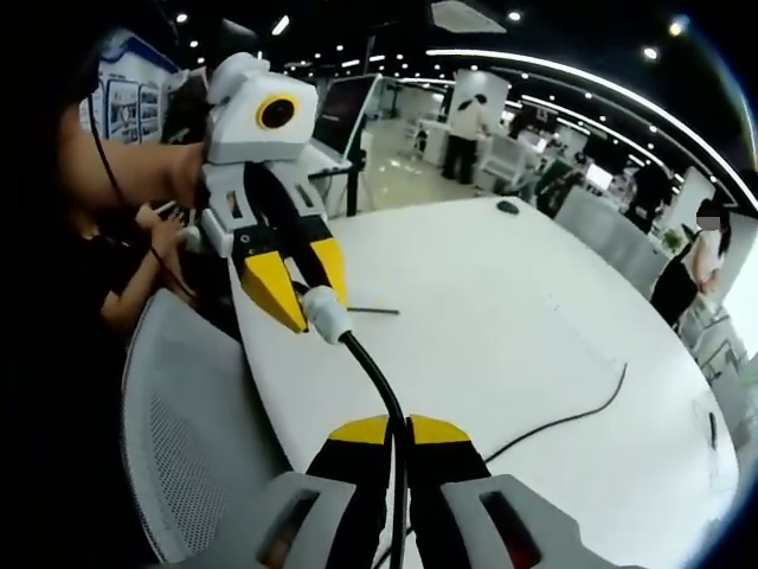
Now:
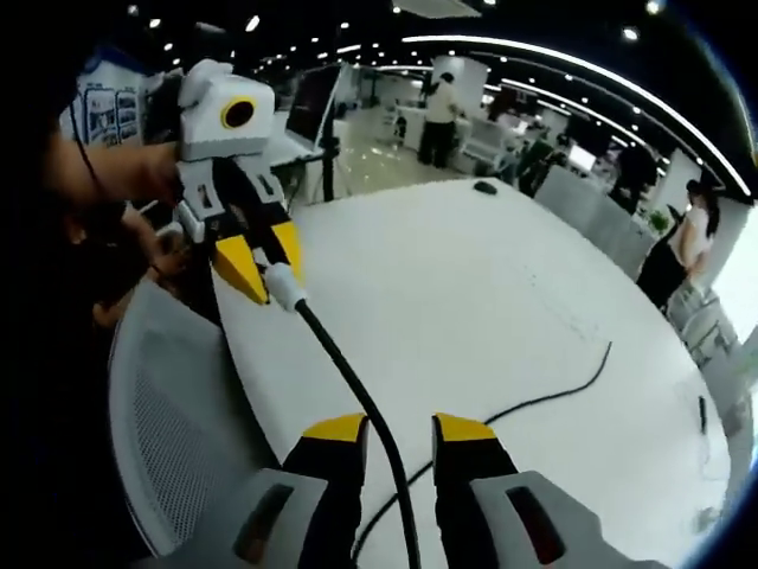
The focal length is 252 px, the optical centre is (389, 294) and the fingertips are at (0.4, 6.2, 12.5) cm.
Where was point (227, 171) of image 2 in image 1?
[261, 178]
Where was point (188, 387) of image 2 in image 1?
[206, 405]
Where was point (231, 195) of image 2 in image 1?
[264, 204]
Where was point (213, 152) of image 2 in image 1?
[245, 155]
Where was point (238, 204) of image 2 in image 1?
[272, 216]
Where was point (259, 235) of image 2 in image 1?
[296, 252]
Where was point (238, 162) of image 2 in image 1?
[272, 169]
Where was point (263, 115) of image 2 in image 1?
[304, 117]
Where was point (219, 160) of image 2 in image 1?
[251, 165]
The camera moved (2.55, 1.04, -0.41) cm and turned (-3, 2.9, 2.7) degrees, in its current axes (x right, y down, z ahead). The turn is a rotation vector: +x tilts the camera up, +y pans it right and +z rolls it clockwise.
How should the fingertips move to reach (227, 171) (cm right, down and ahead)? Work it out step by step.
In image 1: (261, 178)
Lens distortion: too large to triangulate
Estimated depth: about 15.1 cm
Right of the camera: about -12.8 cm
Down from the camera: about -9.8 cm
From the fingertips = (right, down, depth) - fingertips = (-12.8, -9.8, 15.1) - (0.4, 6.2, 12.5) = (-13.2, -16.0, 2.6) cm
Between the fingers? no
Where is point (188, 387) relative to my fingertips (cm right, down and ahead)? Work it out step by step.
In image 1: (206, 405)
Lens distortion: too large to triangulate
Estimated depth: about 21.2 cm
Right of the camera: about -23.8 cm
Down from the camera: about 10.9 cm
From the fingertips = (right, down, depth) - fingertips = (-23.8, 10.9, 21.2) - (0.4, 6.2, 12.5) = (-24.2, 4.7, 8.7) cm
Between the fingers? no
